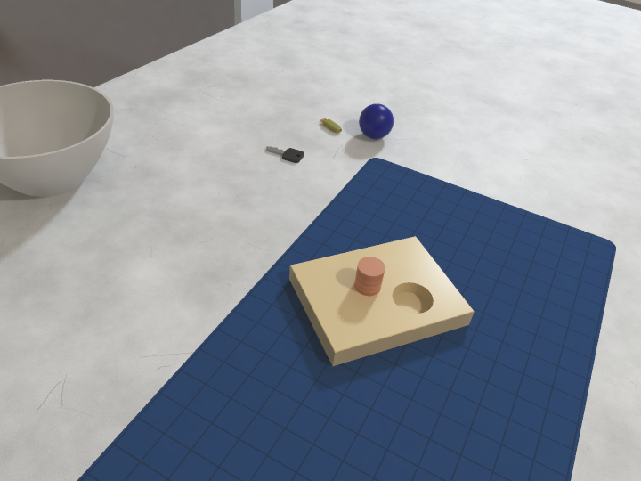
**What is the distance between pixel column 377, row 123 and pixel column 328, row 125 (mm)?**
About 62 mm

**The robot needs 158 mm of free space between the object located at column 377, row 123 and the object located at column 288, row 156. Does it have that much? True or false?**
False

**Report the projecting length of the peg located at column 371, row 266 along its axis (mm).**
About 22 mm

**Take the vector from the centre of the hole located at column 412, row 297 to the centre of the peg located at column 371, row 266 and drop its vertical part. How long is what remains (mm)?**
About 37 mm

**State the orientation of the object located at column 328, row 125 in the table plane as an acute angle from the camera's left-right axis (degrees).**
About 50°

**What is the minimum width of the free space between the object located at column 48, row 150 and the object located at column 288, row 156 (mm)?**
About 160 mm

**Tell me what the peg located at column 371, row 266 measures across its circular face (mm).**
About 21 mm

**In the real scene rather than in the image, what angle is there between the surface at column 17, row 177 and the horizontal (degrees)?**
About 64°

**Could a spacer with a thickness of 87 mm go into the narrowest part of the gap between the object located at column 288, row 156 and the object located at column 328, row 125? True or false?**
False

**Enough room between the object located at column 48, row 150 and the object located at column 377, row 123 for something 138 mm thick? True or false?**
True

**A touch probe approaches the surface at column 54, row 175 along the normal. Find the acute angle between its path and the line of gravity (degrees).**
About 63°

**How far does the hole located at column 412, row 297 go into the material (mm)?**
About 12 mm

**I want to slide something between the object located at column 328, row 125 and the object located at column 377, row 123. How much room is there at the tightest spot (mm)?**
About 21 mm

